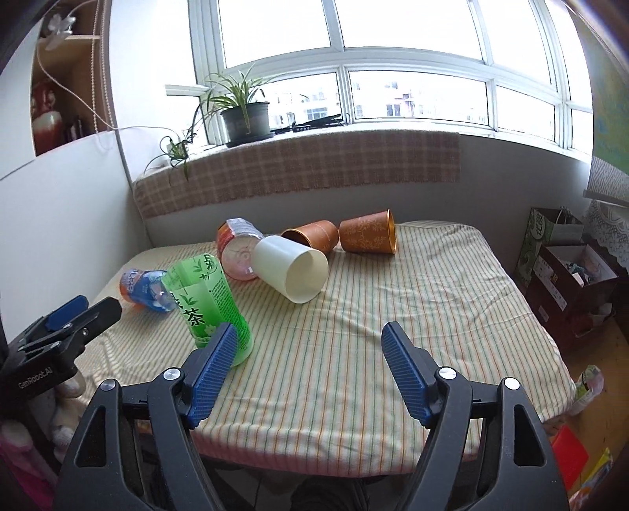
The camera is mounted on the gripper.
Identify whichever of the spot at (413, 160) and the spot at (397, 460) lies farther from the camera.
spot at (413, 160)
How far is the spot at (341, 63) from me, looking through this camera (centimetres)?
91.6
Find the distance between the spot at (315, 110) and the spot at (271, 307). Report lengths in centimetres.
117.8
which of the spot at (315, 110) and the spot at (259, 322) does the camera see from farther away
spot at (315, 110)
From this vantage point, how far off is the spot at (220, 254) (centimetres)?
34.3
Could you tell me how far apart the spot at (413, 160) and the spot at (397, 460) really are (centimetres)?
55.4
